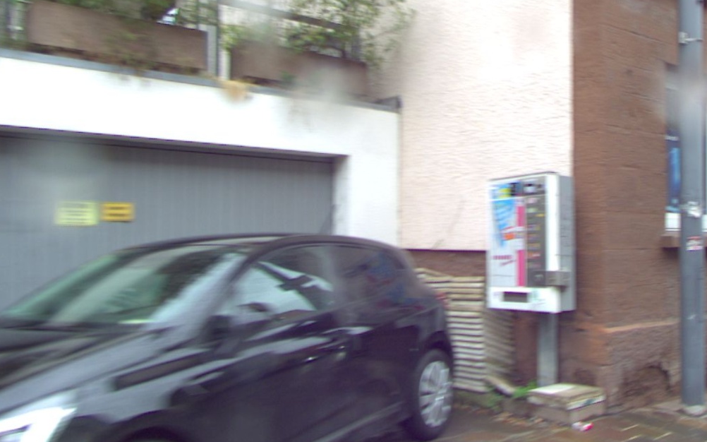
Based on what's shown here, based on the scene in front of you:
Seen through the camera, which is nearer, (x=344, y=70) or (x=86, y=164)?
(x=86, y=164)

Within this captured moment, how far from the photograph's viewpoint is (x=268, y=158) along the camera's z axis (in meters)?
6.87

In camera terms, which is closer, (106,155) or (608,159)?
(608,159)

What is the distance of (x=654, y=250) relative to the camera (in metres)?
5.64

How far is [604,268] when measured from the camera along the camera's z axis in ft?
17.4

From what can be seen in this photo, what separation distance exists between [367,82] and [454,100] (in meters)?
1.08

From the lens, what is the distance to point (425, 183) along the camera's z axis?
7.10 metres

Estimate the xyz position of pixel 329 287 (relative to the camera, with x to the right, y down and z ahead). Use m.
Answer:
(-0.13, 0.38, 4.19)

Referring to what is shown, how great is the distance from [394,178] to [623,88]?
105 inches

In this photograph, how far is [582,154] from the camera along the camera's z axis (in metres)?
5.49

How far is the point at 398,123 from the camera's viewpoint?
7.47m

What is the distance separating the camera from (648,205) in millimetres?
5578

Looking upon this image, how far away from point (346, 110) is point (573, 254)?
2848 mm

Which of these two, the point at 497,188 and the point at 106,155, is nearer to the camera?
the point at 497,188

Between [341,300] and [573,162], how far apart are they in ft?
8.18

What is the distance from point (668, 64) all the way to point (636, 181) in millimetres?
1252

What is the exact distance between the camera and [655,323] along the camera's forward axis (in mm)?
5554

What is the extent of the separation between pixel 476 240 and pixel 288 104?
217cm

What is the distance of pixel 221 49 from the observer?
7.03 meters

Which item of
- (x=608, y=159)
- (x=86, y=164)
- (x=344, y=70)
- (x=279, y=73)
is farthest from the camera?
(x=344, y=70)

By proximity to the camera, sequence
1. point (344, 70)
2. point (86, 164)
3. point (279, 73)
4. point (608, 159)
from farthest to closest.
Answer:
point (344, 70)
point (279, 73)
point (86, 164)
point (608, 159)

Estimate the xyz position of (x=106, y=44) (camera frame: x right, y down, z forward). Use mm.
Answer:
(-1981, -1378, 5854)

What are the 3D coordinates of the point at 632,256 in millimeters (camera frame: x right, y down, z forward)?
(2252, 276, 5478)
